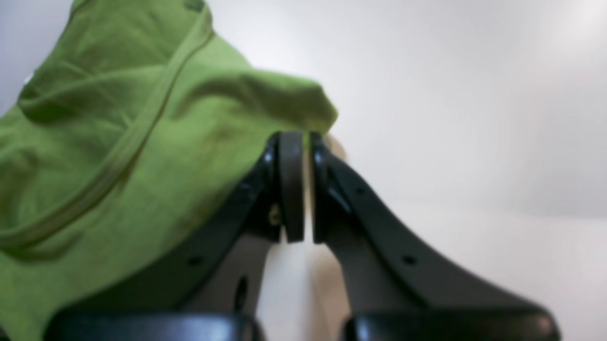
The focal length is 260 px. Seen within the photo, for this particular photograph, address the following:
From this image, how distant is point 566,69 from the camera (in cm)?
18.4

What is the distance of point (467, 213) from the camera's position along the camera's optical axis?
16.0 centimetres

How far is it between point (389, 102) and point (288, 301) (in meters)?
0.144

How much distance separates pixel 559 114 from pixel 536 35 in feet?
0.212

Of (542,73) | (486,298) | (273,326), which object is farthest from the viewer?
(542,73)

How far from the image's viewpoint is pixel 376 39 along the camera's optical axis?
0.192 meters

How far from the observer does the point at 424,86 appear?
0.598ft

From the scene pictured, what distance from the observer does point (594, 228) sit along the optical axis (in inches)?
6.17

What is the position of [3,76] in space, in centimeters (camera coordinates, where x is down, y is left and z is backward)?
(-7.2, 23.0, -19.4)

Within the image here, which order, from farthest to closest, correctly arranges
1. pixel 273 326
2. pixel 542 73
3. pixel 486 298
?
pixel 542 73 → pixel 273 326 → pixel 486 298

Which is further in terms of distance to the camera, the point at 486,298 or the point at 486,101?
the point at 486,101

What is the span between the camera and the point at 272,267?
0.156 m

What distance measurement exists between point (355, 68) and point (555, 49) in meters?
0.149

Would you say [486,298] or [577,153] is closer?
[486,298]

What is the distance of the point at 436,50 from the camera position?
189mm

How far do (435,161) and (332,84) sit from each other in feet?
0.286

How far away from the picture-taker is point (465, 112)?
17.7 cm

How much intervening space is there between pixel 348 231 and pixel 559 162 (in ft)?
0.586

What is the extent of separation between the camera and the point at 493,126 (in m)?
0.174

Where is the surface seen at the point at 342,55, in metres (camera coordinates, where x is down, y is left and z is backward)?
(-0.085, -0.028, -0.189)

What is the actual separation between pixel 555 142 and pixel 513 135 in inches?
1.09

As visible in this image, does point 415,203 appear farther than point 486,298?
Yes

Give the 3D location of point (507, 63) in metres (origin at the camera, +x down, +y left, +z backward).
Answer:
(-0.077, -0.147, -0.185)
